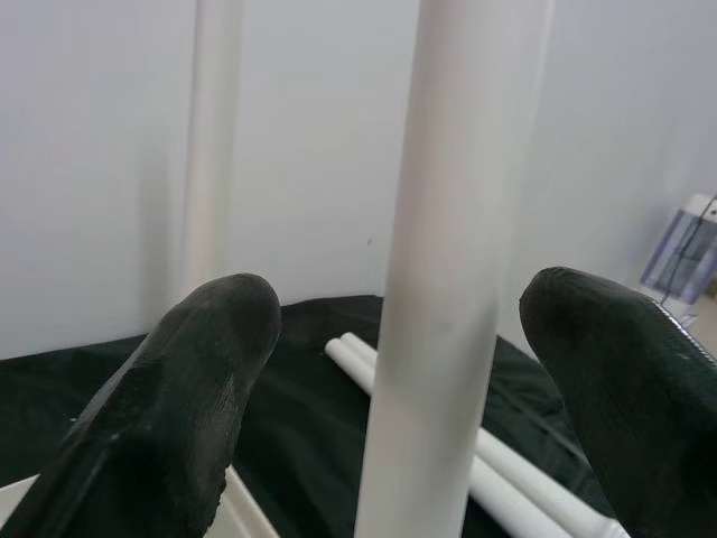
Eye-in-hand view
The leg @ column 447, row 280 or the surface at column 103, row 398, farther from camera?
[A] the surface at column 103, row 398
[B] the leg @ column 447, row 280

[B]

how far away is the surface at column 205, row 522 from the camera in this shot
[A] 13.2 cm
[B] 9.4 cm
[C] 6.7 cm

[C]

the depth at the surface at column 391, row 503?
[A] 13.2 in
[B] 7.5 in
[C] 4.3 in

[C]

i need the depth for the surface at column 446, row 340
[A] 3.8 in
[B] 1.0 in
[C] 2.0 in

[A]

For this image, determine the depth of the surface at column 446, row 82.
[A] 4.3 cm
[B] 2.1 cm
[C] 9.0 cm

[C]

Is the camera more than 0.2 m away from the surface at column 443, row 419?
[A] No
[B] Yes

[A]

